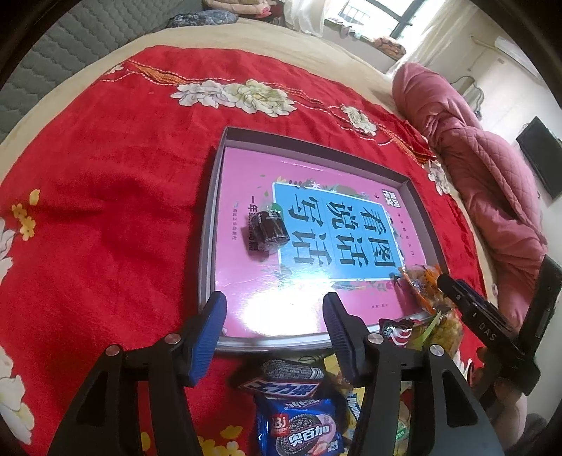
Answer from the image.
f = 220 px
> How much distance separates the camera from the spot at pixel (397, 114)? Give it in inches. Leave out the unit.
24.4
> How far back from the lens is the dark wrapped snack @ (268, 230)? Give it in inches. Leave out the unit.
6.9
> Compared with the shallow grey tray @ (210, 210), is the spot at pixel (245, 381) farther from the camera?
No
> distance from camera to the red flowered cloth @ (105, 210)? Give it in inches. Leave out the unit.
6.0
